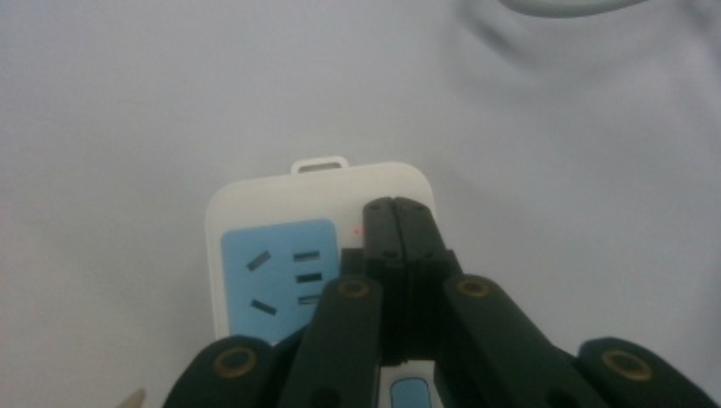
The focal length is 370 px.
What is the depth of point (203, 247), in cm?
14.1
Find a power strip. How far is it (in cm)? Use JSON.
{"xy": [284, 220], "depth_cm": 11.3}
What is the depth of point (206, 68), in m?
0.15
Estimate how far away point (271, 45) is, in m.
0.15
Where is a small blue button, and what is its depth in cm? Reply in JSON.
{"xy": [408, 388], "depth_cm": 10.6}
